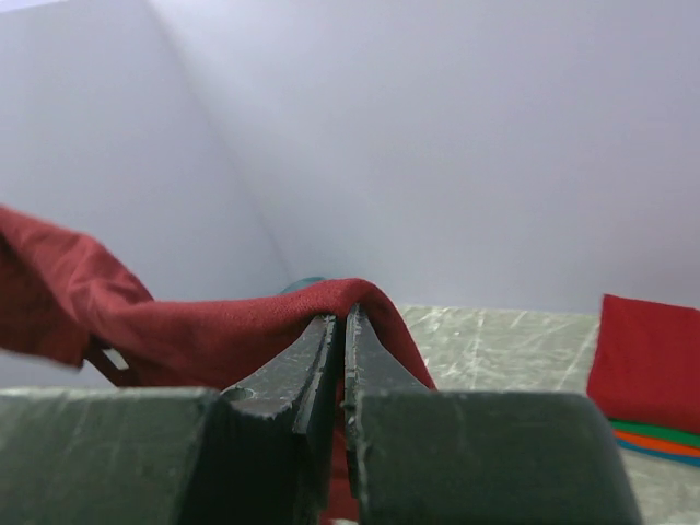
State how much farther from the camera the point at (242,153) is than the point at (545,100). In meters, please.
Answer: By about 0.414 meters.
Check which of the point at (237,25) and the point at (616,16) is farther from the camera.
Answer: The point at (237,25).
Need depth of the point at (247,149) from the camera. In meters, please.
Answer: Depth: 1.073 meters.
does the camera sit more than 0.3 meters from the point at (580,81)
Answer: Yes.
From the point at (247,149), how far is the point at (580,81)? In meters, please.
Answer: I get 0.749 meters.
Report the depth value at the point at (273,291). In meters, please.
Answer: Somewhere near 1.251 meters.
Give the 3D distance separating the point at (237,25) and the point at (616,16). In meters, please.
Answer: About 0.689 meters.
